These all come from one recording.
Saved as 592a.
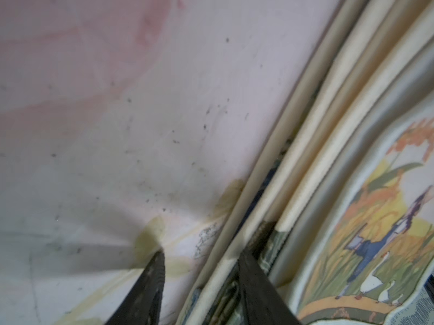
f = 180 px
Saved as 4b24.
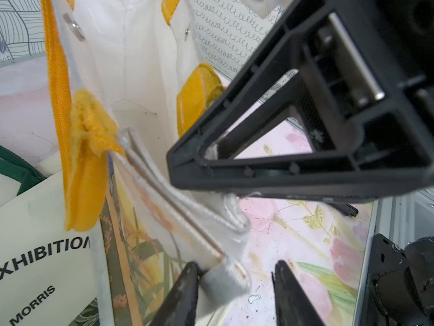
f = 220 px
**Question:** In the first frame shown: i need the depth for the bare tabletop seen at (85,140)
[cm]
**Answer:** 5.5

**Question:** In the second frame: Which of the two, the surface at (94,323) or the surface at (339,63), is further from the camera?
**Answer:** surface at (94,323)

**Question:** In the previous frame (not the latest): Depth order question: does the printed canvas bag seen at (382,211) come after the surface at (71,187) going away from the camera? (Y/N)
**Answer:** Y

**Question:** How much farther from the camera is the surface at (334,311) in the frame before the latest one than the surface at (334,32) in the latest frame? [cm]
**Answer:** 15.0

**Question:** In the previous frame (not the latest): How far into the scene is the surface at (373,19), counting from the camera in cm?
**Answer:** 7.0

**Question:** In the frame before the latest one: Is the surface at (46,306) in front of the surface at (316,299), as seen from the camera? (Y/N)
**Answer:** Y

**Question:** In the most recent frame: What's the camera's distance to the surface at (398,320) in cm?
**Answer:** 28.5

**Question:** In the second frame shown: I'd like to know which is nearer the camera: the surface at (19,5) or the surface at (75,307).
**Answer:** surface at (75,307)

